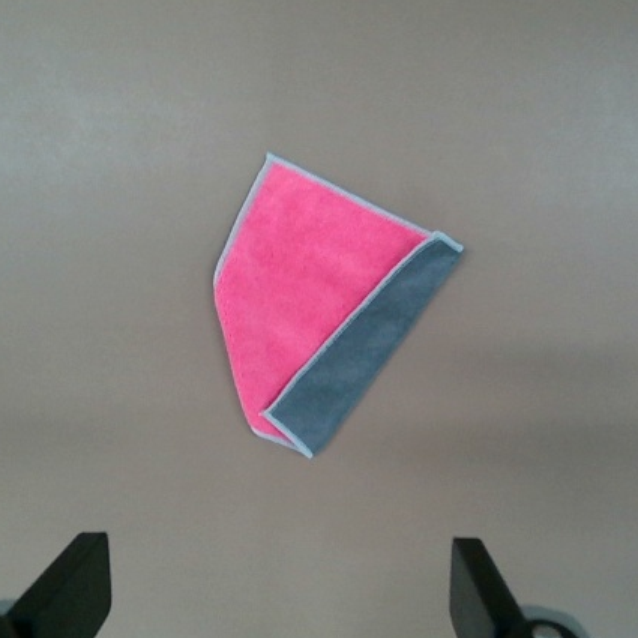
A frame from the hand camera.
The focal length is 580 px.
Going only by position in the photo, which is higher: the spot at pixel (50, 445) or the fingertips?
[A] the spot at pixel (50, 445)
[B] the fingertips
[A]
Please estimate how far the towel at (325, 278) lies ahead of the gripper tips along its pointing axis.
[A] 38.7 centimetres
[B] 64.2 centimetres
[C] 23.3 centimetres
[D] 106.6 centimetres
[A]
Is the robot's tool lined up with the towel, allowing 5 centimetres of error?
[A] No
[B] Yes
[A]
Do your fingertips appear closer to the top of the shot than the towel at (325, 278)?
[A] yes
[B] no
[B]
